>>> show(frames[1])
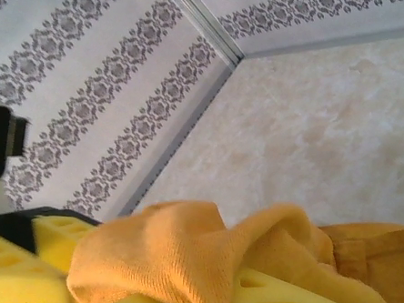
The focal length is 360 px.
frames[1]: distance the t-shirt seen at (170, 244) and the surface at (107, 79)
76.9 cm
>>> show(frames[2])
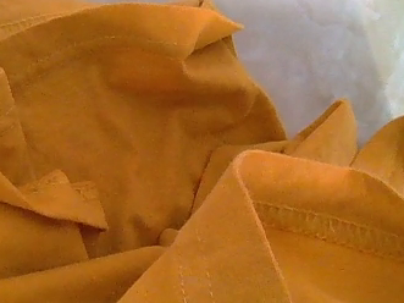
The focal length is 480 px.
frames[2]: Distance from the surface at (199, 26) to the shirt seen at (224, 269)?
12.0 cm
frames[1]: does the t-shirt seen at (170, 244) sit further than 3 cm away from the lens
Yep
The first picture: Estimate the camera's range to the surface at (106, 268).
8.4 cm
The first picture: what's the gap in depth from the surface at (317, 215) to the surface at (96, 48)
32.7 cm
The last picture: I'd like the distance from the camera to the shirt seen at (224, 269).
10.6 cm
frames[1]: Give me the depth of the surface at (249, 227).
9.0 cm
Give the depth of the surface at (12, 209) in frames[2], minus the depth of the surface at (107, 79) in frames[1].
-63.1 cm
